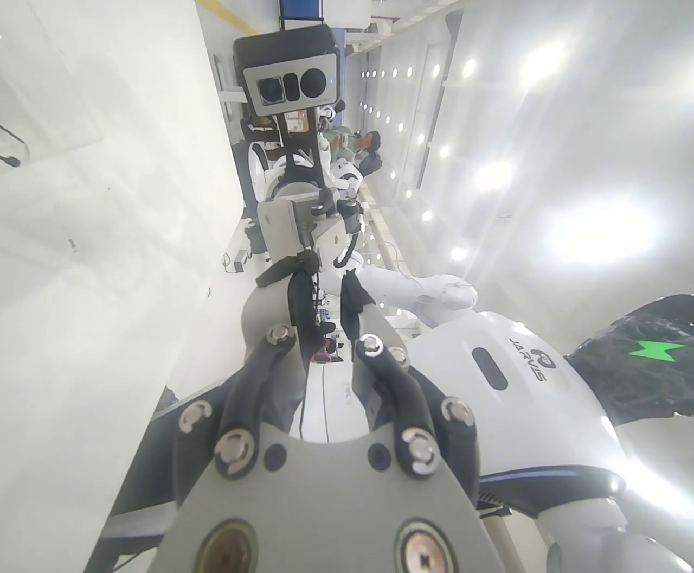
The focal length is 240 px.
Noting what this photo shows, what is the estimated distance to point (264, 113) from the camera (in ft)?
0.578

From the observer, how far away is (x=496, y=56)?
12.943 feet

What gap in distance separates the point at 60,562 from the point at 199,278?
1.112ft

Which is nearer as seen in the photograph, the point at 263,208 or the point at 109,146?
the point at 263,208

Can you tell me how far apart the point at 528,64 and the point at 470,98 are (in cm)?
100.4

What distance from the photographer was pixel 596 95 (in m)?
2.910

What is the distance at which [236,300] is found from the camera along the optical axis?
244.4 cm

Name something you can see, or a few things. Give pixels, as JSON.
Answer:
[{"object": "zip tie", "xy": [275, 275]}]

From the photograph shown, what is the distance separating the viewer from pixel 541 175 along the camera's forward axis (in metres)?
3.489

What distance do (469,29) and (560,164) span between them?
10.555 ft

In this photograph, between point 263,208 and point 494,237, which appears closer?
point 263,208

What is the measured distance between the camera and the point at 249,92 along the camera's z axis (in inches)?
6.38

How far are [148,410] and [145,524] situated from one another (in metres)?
0.337

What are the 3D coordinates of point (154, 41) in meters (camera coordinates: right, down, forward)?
(-0.252, -0.341, 0.340)

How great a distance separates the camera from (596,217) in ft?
9.827

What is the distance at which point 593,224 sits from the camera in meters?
3.018

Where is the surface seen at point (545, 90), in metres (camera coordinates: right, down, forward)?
(2.954, -2.712, 3.381)

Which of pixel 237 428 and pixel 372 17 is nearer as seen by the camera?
pixel 237 428
